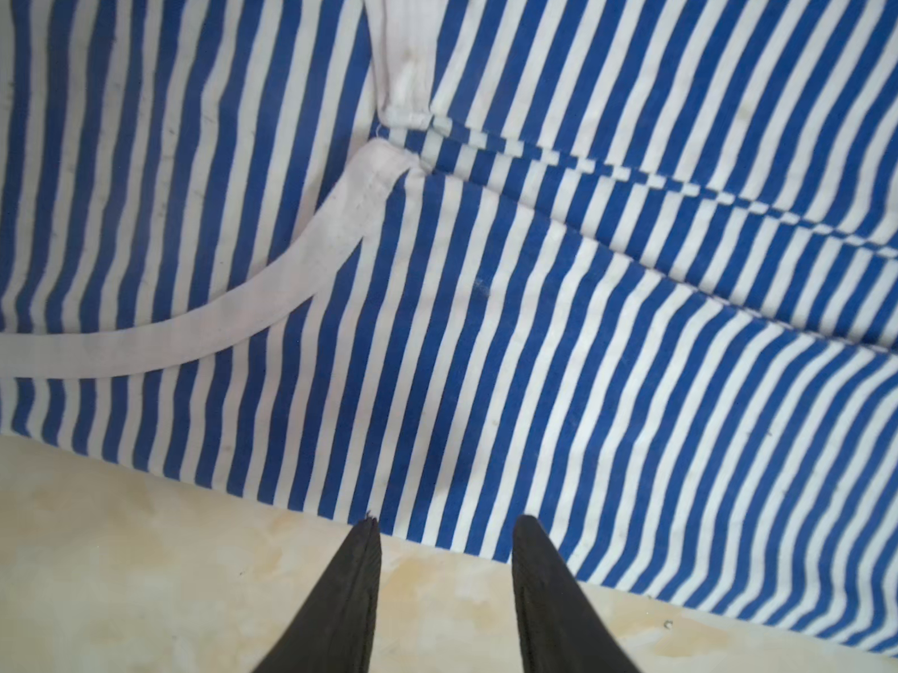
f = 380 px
**The striped cloth at pixel (627, 318) gets reached by a sideways scan starting at the image centre if the scan goes which way, right or left?
(A) right
(B) left**
(A) right

**Would it be wrong to say the part of the striped cloth at pixel (627, 318) is in the right half of the picture?
(A) no
(B) yes**
(A) no

